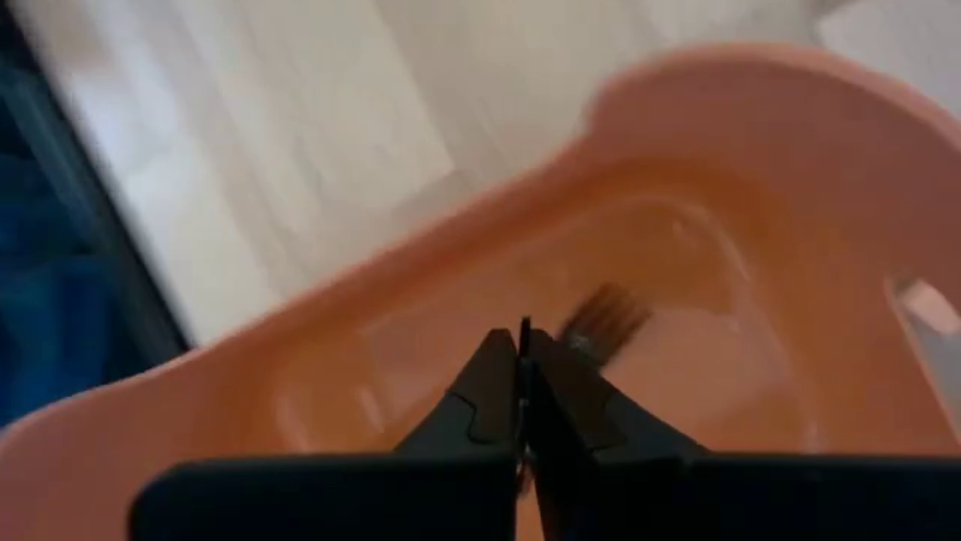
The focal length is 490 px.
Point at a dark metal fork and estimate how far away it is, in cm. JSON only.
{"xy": [611, 316], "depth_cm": 21.0}
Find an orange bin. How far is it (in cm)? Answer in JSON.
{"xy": [748, 194], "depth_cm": 18.2}
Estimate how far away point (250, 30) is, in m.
0.26
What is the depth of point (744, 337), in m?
0.20
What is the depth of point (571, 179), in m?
0.20
